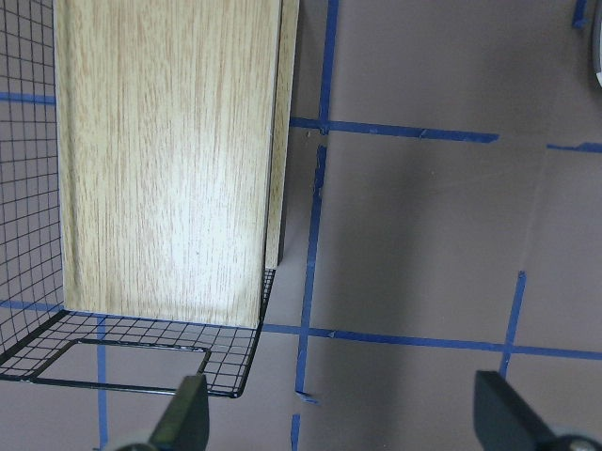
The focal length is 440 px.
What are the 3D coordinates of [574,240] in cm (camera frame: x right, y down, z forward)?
(30.2, 1.4, 48.5)

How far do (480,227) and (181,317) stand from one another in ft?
1.083

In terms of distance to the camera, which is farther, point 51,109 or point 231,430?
point 231,430

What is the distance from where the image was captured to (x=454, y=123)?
46.0 centimetres

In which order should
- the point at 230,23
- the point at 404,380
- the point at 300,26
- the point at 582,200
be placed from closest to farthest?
the point at 230,23, the point at 300,26, the point at 582,200, the point at 404,380

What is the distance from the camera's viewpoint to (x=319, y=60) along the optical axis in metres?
0.447

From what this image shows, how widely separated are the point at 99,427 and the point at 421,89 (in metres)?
0.558

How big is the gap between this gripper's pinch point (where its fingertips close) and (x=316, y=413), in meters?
0.418

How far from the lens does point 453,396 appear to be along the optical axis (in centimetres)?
53.1

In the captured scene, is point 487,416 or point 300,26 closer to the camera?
point 487,416

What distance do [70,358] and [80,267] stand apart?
0.728ft

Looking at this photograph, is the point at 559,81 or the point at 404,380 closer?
the point at 559,81

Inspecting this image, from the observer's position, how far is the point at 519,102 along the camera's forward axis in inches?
17.88

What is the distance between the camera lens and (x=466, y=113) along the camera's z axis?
0.457m

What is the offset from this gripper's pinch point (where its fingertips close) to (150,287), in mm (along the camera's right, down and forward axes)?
(-138, -7, 199)

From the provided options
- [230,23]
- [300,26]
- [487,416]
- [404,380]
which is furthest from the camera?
[404,380]

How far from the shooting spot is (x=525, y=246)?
488mm

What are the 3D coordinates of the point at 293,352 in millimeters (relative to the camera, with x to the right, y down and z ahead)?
(-13, 150, 522)

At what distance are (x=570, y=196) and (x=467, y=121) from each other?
142 mm

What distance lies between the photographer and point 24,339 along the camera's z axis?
37.9 cm

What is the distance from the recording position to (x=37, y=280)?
1.677ft

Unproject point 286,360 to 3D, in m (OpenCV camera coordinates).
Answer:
(-0.020, 0.160, 0.524)

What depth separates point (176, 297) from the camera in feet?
1.202

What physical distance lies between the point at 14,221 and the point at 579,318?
659 mm

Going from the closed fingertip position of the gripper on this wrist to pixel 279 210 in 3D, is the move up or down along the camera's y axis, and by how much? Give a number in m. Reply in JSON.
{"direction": "up", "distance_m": 0.075}

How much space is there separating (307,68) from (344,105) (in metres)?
0.054

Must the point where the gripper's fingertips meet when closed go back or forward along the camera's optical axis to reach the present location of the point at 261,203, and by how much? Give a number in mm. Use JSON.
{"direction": "forward", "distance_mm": 211}
